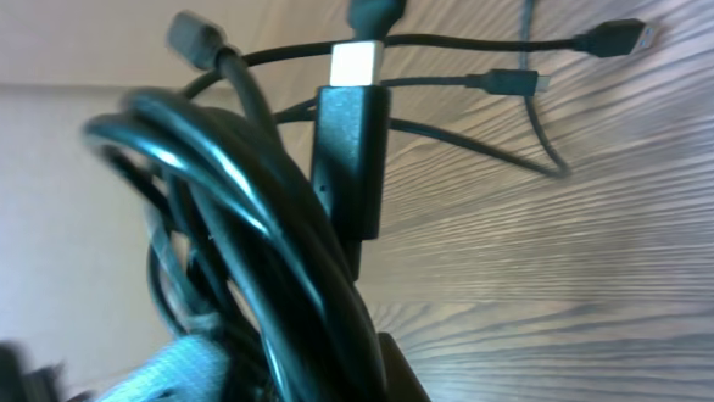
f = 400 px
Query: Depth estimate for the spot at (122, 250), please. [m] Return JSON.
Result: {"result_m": 0.870}
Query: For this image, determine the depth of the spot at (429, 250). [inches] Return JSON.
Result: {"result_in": 15.8}
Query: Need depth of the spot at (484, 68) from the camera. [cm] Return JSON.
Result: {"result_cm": 31.0}
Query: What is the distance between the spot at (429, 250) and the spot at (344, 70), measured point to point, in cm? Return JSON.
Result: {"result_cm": 31.6}
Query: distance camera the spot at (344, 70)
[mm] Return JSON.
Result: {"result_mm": 106}
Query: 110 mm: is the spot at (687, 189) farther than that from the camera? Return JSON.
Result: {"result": true}
